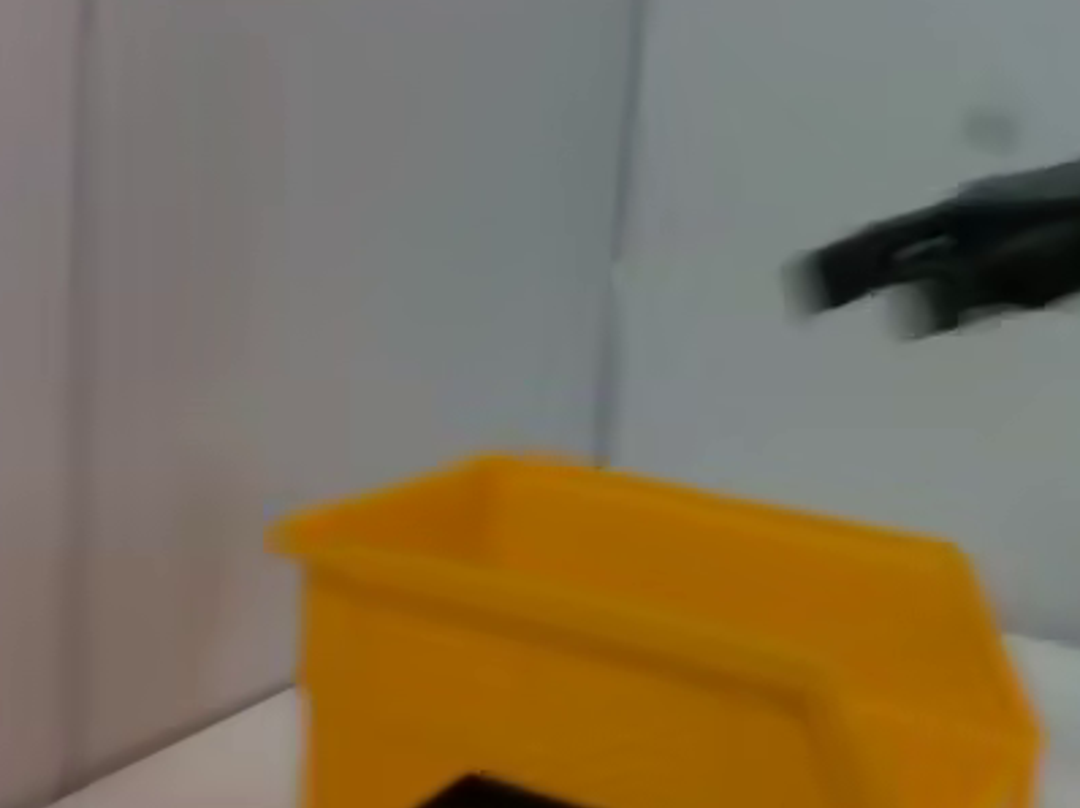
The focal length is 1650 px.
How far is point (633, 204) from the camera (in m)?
0.92
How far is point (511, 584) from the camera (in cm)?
47.9
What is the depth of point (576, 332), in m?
0.90
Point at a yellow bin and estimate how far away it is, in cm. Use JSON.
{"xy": [772, 687], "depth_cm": 44.7}
